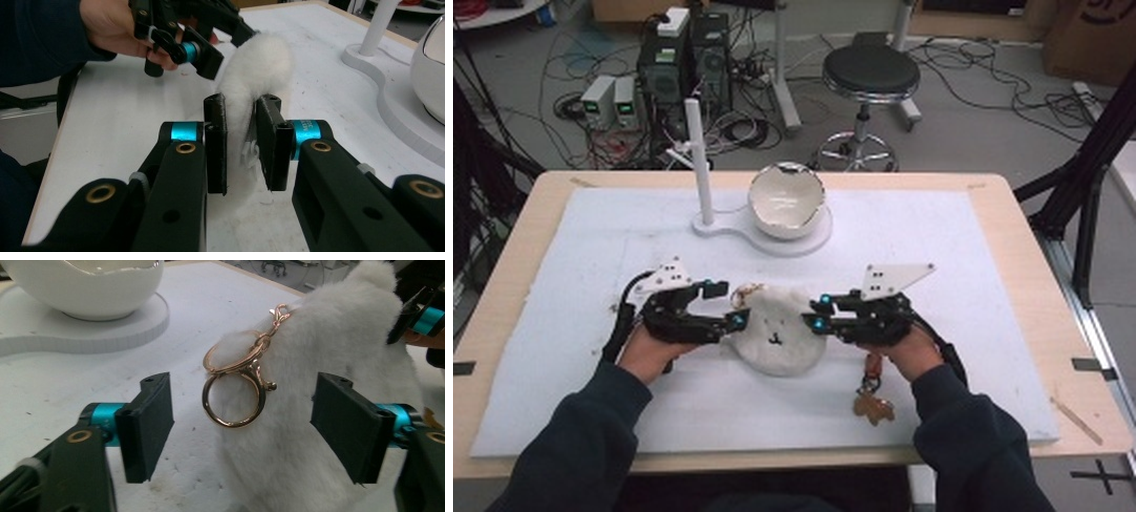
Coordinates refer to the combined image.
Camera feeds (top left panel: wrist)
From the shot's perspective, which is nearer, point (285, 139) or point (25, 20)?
point (285, 139)

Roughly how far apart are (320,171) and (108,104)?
0.874 feet

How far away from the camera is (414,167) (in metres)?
0.195

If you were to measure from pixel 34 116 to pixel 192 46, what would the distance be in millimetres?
1563

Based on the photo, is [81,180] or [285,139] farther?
[81,180]

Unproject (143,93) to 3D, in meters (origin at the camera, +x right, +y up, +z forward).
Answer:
(-0.099, 0.041, 0.287)

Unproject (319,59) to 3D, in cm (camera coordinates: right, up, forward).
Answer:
(14.6, 9.9, 34.0)

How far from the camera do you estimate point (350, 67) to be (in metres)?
0.321

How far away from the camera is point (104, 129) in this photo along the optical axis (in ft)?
0.784

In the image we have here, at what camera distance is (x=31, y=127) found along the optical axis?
1.239 metres

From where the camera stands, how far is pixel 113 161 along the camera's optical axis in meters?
0.208

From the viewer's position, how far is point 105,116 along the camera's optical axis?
0.256m

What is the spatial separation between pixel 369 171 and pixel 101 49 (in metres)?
0.305

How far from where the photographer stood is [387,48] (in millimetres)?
361

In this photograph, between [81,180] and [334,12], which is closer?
[81,180]

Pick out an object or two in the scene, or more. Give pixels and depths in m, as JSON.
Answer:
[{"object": "fur", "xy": [257, 67], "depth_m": 0.104}]

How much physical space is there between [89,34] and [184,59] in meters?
0.155

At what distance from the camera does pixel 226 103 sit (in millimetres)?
103
